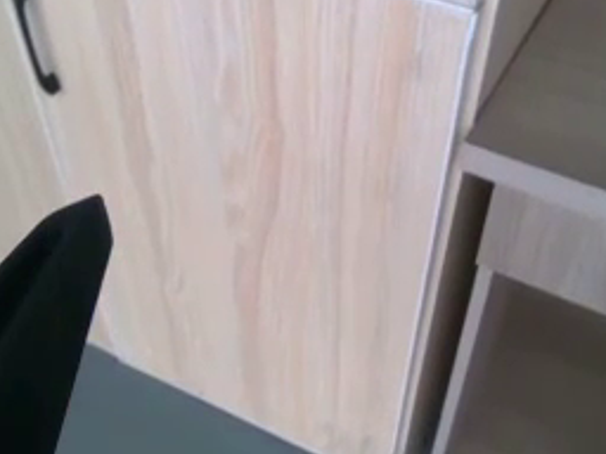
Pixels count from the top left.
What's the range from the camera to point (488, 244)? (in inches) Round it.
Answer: 27
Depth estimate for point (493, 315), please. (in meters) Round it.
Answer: 0.84
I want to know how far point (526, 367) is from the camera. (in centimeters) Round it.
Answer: 113
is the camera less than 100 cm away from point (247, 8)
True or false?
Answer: True
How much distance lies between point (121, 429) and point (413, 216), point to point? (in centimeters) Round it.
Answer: 75
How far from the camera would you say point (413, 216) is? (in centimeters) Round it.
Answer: 69
